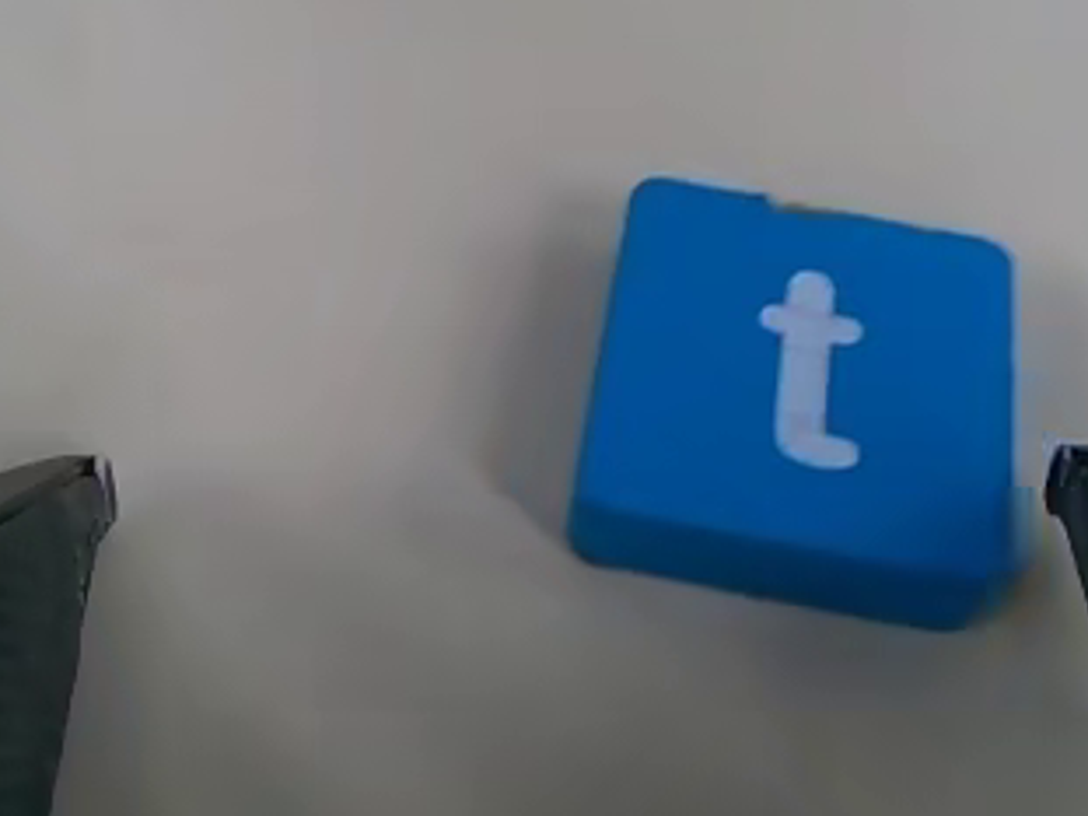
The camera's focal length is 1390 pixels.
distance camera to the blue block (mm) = 101
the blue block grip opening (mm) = 31
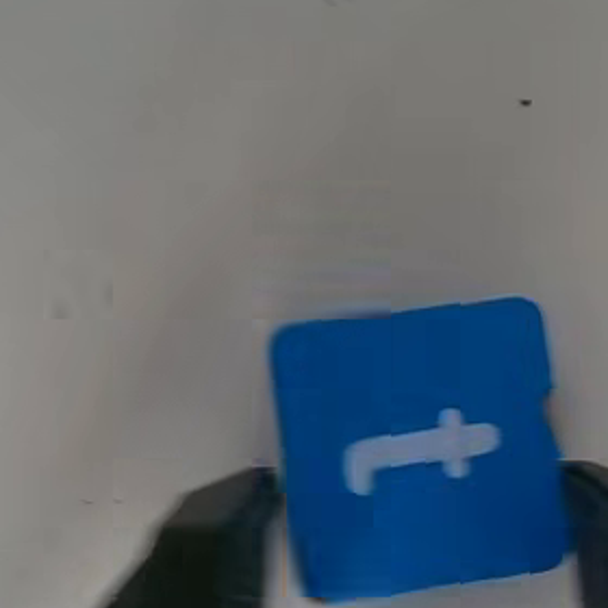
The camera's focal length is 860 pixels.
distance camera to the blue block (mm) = 96
